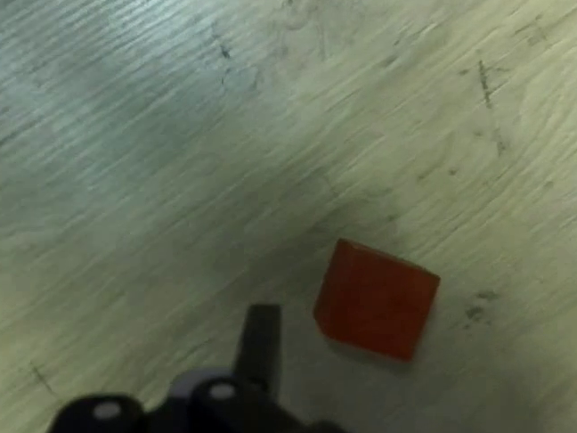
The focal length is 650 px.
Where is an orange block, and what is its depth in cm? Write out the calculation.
Position in the image: (377, 300)
Edges: (320, 286), (426, 324)
Size in the image = √((426 - 320)² + (324 - 286)²) = 113 px
Real size ≈ 5.3 cm
Depth = focal length × real size / size in the image = 650 × 5.3 / 113 = 30.5 cm
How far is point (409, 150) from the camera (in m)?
0.30
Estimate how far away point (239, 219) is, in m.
0.29
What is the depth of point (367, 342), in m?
0.30
